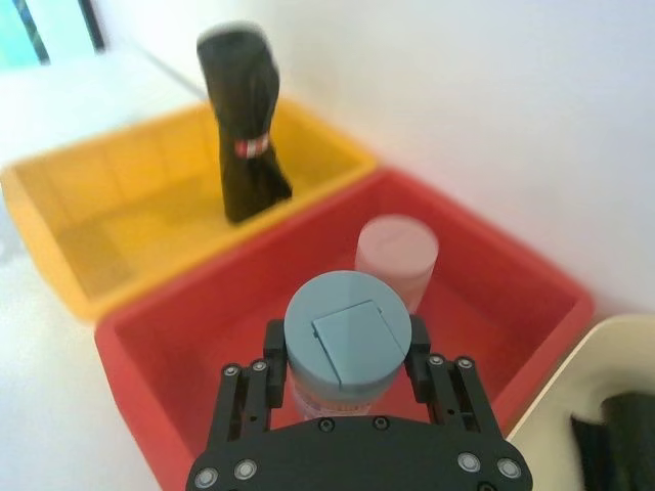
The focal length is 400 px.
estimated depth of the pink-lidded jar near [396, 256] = 23.9 cm
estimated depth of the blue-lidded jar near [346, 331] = 15.5 cm
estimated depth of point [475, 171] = 28.3 cm
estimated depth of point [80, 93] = 51.5 cm
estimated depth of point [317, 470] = 9.3 cm
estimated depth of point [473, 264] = 29.3 cm
